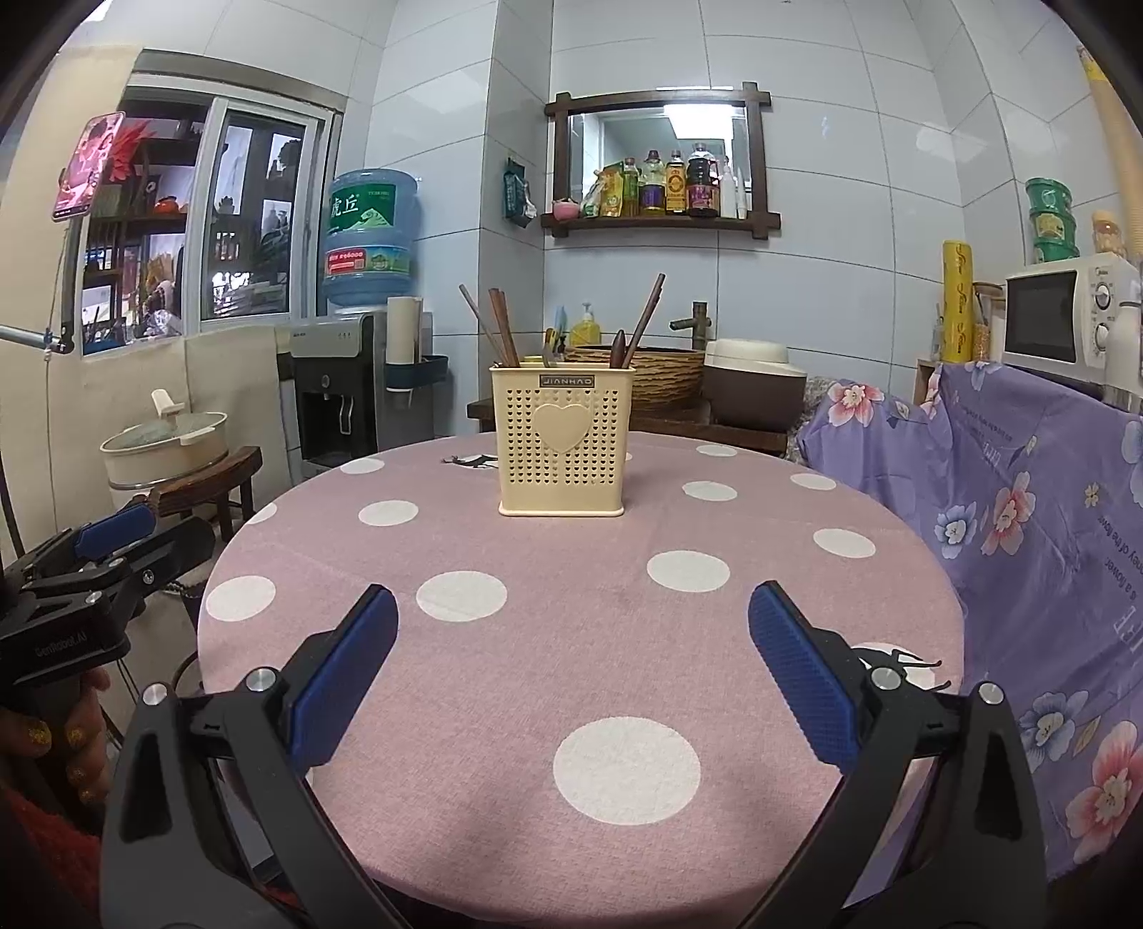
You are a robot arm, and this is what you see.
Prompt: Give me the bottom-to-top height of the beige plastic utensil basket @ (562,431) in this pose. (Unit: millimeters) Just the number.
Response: 146

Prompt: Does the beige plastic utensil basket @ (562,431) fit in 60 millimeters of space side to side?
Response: Nope.

